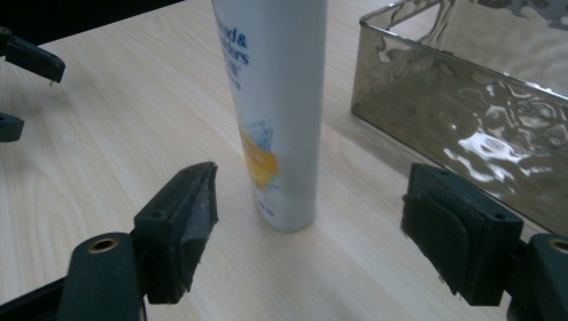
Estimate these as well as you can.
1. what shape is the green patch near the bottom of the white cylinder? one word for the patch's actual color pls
Yellow
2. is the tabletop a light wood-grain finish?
Yes, light wood grain.
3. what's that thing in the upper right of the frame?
It's a shiny, see-through smoky bin with a rippled surface.
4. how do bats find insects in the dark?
Most insect-eating bats use echolocation, making calls and listening for the echoes.
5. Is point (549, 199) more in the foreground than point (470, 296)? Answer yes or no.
no
